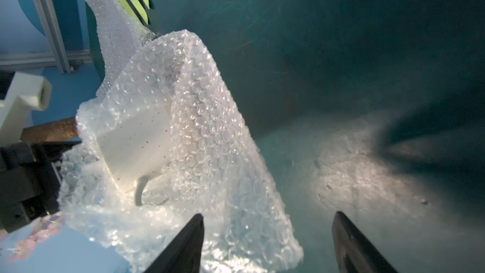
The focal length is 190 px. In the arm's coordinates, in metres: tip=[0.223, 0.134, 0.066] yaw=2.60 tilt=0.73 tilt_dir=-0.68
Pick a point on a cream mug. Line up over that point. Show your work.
Cream mug: pixel (136, 143)
Going straight down, the gripper lands at: (319, 174)
Gap right in the image ≈ -0.140 m
Gap up in the image ≈ 0.006 m
Image right, in the arm's axes = (cos(yaw), sin(yaw)) = (cos(2.60), sin(2.60)) = (-0.857, 0.516)
Image up, in the arm's axes = (-sin(yaw), cos(yaw)) = (-0.516, -0.857)
Move = gap right * image right + gap up * image up = -0.140 * (-0.857, 0.516) + 0.006 * (-0.516, -0.857) = (0.117, -0.077) m
Goal = tip + move = (0.223, 0.134) + (0.117, -0.077) = (0.340, 0.057) m
Length of the move = sqrt(0.117^2 + (-0.077)^2) = 0.140 m
Already lined up (within 0.02 m)? 0.140 >= 0.02, so no
